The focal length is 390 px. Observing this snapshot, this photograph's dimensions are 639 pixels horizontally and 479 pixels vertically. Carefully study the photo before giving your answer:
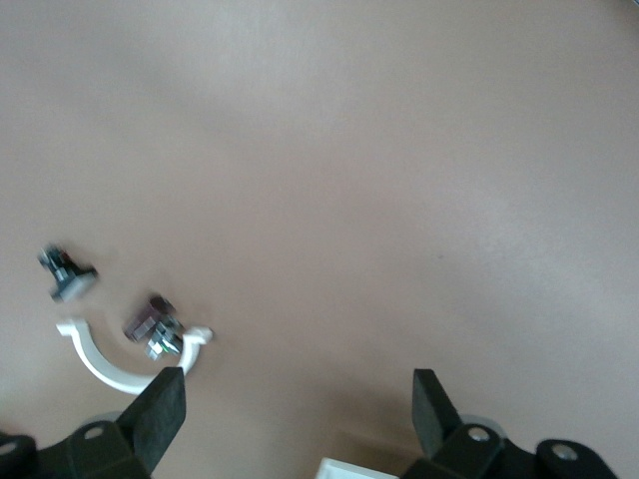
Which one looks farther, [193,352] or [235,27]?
[193,352]

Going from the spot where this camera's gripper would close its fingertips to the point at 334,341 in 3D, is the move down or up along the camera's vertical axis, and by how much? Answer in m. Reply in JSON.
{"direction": "down", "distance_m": 0.062}

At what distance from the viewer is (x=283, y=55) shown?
40.7 centimetres

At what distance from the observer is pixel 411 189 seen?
1.423 ft

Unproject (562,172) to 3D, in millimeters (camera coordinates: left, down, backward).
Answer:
(-260, -78, -417)

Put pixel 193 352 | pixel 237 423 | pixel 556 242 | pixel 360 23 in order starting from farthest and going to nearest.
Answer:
pixel 237 423
pixel 193 352
pixel 556 242
pixel 360 23

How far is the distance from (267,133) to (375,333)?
274 mm

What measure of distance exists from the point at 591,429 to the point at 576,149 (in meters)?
0.36

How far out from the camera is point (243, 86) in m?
0.42

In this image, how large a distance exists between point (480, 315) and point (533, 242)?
10.5cm

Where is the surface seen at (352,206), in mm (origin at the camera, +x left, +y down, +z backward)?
(-35, -43, -444)

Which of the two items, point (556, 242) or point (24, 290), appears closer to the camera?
point (556, 242)

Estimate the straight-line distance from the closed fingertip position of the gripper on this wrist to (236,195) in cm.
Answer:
32.4

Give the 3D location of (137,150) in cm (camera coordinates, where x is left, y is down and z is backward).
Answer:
(21.5, -10.9, -44.6)

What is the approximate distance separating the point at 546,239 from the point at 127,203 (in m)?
0.49

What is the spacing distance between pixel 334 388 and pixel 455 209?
27.7 cm

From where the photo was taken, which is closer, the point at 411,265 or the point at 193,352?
the point at 411,265

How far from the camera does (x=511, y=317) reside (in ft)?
1.53

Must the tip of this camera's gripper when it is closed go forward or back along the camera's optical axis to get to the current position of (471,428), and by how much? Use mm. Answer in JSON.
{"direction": "back", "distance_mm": 57}

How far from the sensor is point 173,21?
407 millimetres

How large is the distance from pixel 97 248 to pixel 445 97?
45.0cm

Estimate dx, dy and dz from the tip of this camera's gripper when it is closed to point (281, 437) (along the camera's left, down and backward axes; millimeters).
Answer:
(48, 208, -373)

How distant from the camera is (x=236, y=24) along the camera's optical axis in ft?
1.32

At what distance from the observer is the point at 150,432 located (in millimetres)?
122

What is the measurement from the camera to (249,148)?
1.430 ft

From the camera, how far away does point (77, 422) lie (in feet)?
1.83

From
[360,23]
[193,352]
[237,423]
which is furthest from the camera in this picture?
[237,423]
